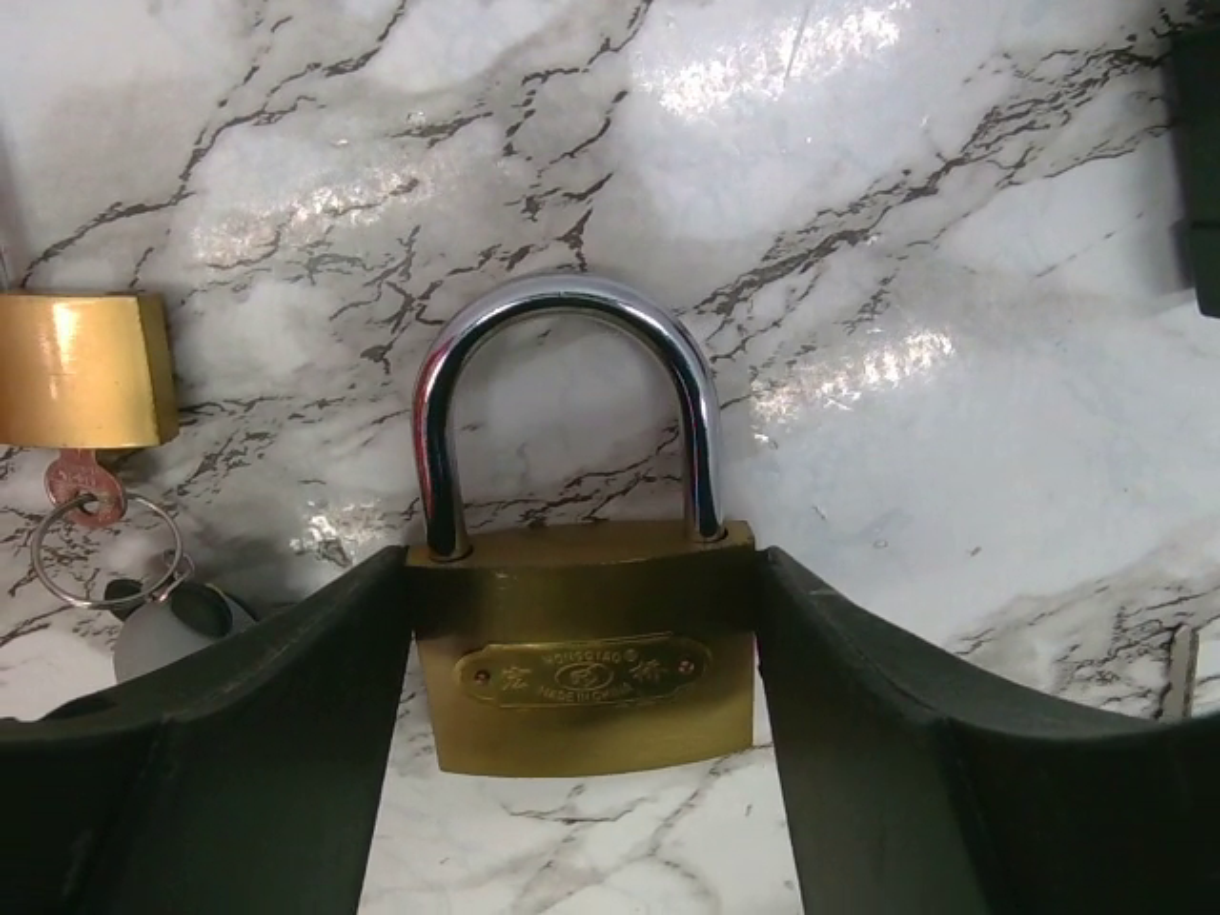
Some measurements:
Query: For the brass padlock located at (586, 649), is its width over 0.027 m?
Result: yes
